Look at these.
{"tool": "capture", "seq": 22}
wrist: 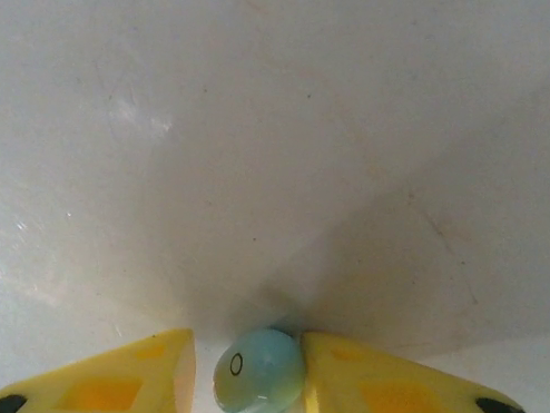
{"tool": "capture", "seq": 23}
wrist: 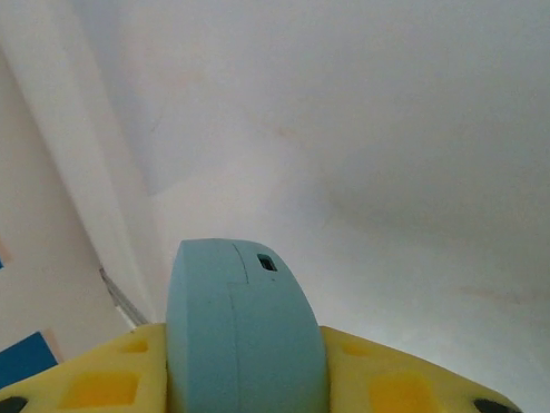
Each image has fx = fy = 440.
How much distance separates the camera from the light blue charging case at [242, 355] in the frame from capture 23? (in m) 0.069 meters
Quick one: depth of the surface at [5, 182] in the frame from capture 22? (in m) 0.079 meters
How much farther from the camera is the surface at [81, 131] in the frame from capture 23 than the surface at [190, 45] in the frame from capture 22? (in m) 0.303 meters
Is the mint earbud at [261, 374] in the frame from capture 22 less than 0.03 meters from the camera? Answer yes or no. no
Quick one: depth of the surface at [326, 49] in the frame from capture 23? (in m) 0.100 meters
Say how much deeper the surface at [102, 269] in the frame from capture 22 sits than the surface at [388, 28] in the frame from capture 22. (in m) 0.033 meters
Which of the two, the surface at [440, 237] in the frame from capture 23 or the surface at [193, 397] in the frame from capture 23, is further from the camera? the surface at [440, 237] in the frame from capture 23
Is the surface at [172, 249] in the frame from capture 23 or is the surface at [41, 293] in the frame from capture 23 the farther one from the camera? the surface at [41, 293] in the frame from capture 23
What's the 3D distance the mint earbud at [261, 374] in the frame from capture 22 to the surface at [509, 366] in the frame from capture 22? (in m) 0.048 meters
